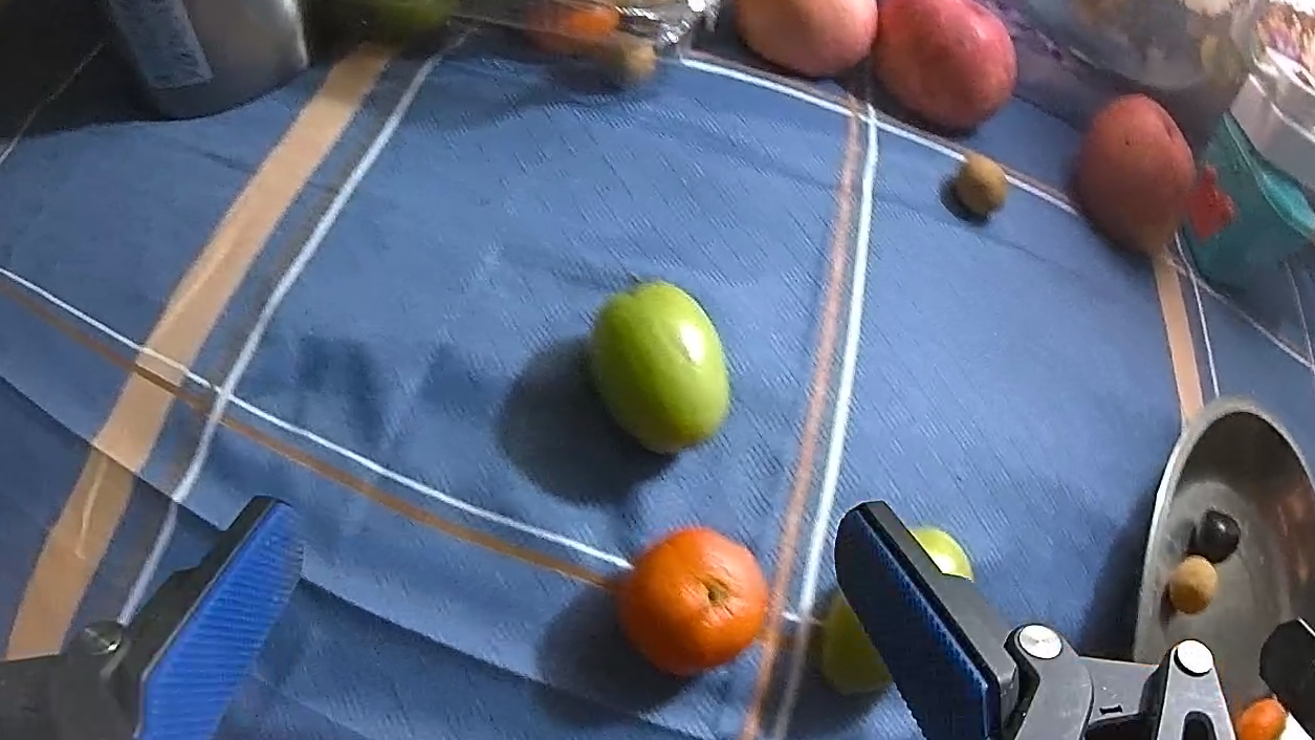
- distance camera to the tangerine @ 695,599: 14 cm.
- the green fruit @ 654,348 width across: 4 cm.
